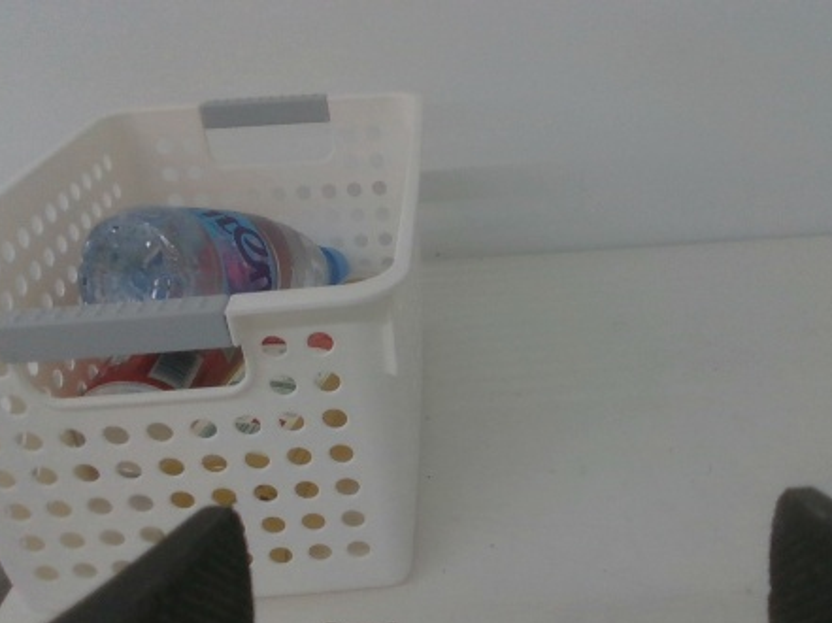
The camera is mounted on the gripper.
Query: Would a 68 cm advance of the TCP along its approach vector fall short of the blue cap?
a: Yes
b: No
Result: b
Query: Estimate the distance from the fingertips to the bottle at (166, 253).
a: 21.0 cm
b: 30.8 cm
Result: b
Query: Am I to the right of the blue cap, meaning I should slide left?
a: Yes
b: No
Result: a
